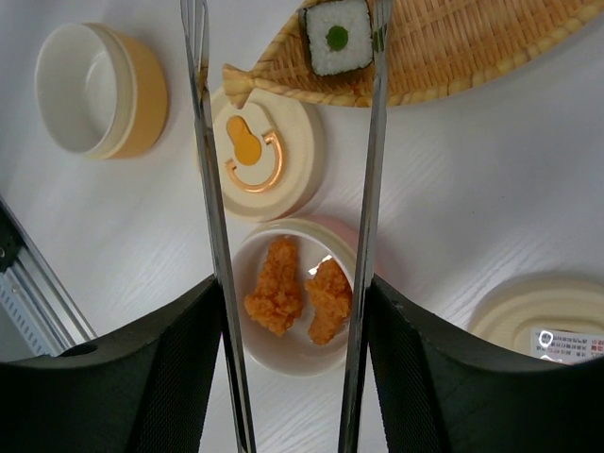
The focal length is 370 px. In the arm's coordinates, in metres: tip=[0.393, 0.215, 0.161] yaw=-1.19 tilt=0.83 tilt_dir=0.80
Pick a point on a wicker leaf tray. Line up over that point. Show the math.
Wicker leaf tray: pixel (472, 57)
Spot straight below the gripper: (368, 236)
Offset right in the picture ≈ 0.062 m
Offset up in the picture ≈ 0.114 m
Picture right, in the arm's axes = (cos(yaw), sin(yaw)) = (cos(-1.19), sin(-1.19)) = (0.372, -0.928)
Picture up, in the arm's axes = (-sin(yaw), cos(yaw)) = (0.928, 0.372)
Move = offset right × picture right + offset up × picture up = 0.062 × (0.372, -0.928) + 0.114 × (0.928, 0.372) = (0.129, -0.015) m
Target = tip + move = (0.393, 0.215) + (0.129, -0.015) = (0.522, 0.200) m
Length of the move = √(0.129² + (-0.015)²) = 0.130 m
Lined up already (within 0.02 m)? 0.130 ≥ 0.02, so no
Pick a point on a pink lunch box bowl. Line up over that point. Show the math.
Pink lunch box bowl: pixel (335, 228)
Spot straight below the gripper: (368, 236)
Offset right in the picture ≈ -0.020 m
Offset up in the picture ≈ 0.006 m
Picture right, in the arm's axes = (cos(yaw), sin(yaw)) = (cos(-1.19), sin(-1.19)) = (0.372, -0.928)
Picture up, in the arm's axes = (-sin(yaw), cos(yaw)) = (0.928, 0.372)
Move = offset right × picture right + offset up × picture up = -0.020 × (0.372, -0.928) + 0.006 × (0.928, 0.372) = (-0.002, 0.021) m
Target = tip + move = (0.393, 0.215) + (-0.002, 0.021) = (0.391, 0.236) m
Length of the move = √((-0.002)² + 0.021²) = 0.021 m
Lined up already (within 0.02 m)? 0.021 ≥ 0.02, so no
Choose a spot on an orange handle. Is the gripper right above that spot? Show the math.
Orange handle: pixel (256, 156)
Spot straight below the gripper: (368, 236)
Offset right in the picture ≈ -0.089 m
Offset up in the picture ≈ 0.058 m
Picture right, in the arm's axes = (cos(yaw), sin(yaw)) = (cos(-1.19), sin(-1.19)) = (0.372, -0.928)
Picture up, in the arm's axes = (-sin(yaw), cos(yaw)) = (0.928, 0.372)
Move = offset right × picture right + offset up × picture up = -0.089 × (0.372, -0.928) + 0.058 × (0.928, 0.372) = (0.021, 0.104) m
Target = tip + move = (0.393, 0.215) + (0.021, 0.104) = (0.414, 0.319) m
Length of the move = √(0.021² + 0.104²) = 0.106 m
Lined up (within 0.02 m)? 0.106 ≥ 0.02, so no
